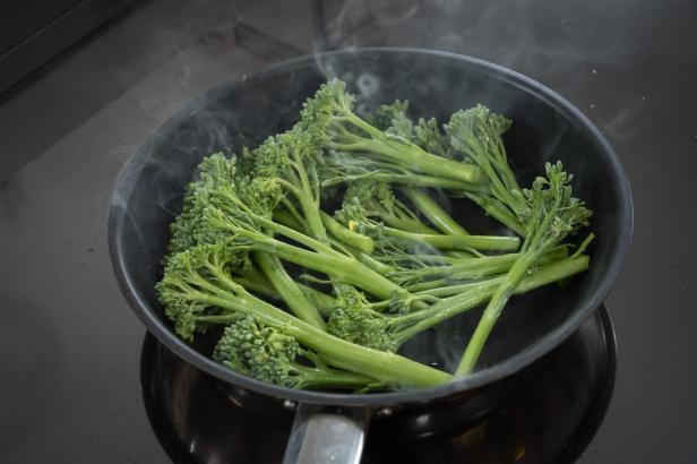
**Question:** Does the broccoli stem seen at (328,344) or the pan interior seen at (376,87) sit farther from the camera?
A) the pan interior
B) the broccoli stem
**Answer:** A)

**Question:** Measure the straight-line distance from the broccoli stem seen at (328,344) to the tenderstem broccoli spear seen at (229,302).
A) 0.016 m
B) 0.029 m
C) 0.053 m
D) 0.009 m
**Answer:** C)

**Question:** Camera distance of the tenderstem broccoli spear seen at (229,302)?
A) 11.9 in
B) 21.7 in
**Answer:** B)

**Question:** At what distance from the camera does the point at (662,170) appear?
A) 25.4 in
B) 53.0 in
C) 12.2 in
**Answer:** A)

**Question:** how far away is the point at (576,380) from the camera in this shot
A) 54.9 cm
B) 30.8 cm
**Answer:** A)

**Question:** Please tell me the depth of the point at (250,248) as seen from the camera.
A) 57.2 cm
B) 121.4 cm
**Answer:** A)

